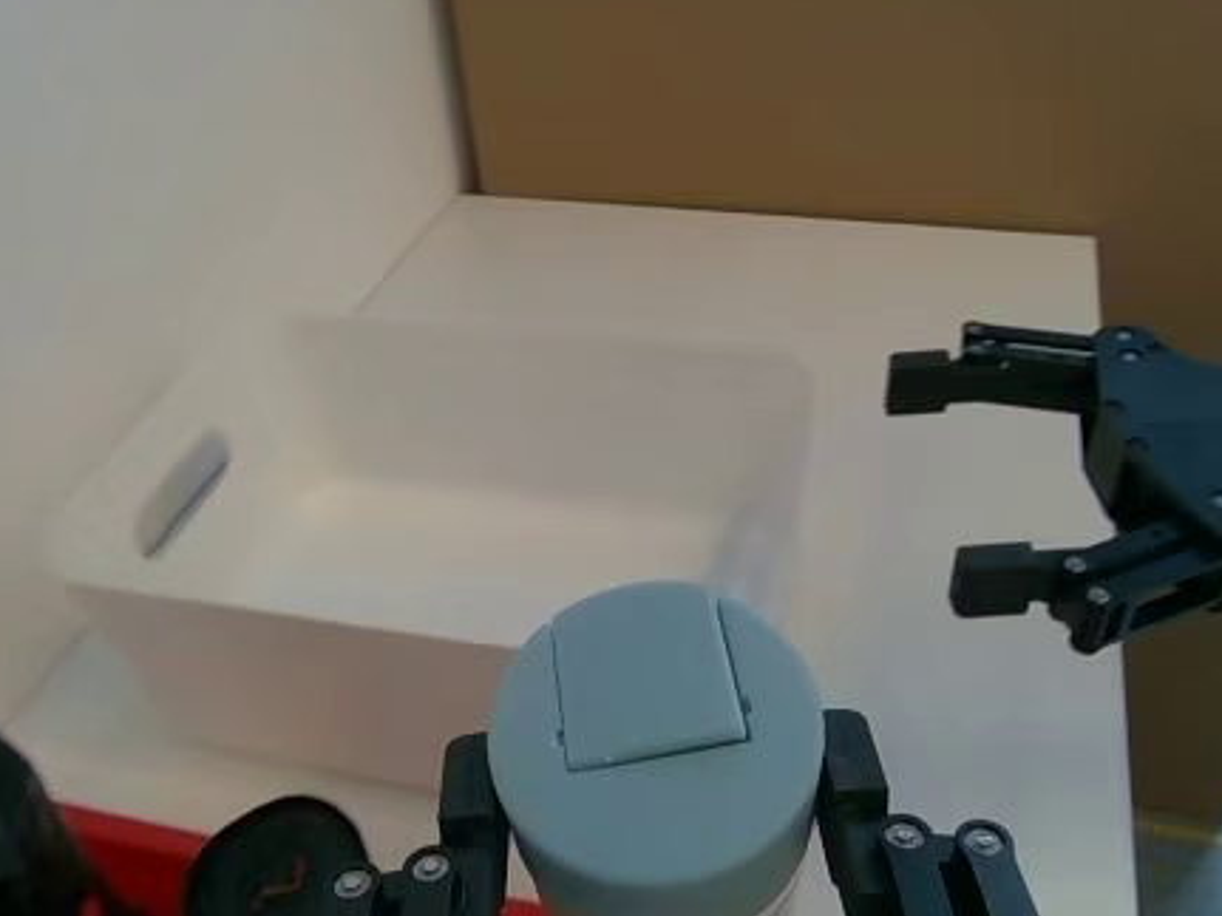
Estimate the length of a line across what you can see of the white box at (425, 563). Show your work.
Actual size ≈ 22.1 cm
Endpoints: (408, 782), (444, 327)
Size in pixels = √((444 - 408)² + (782 - 327)²) = 456 px
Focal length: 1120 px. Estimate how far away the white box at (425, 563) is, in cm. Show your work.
Distance from the camera = focal length · actual size / size in pixels = 1120 · 22.1 / 456 = 54.3 cm
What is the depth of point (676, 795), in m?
0.169
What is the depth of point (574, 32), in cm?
83.9
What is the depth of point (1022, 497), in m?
0.598
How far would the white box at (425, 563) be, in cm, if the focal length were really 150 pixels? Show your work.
Distance from the camera = focal length · actual size / size in pixels = 150 · 22.1 / 456 = 7.3 cm
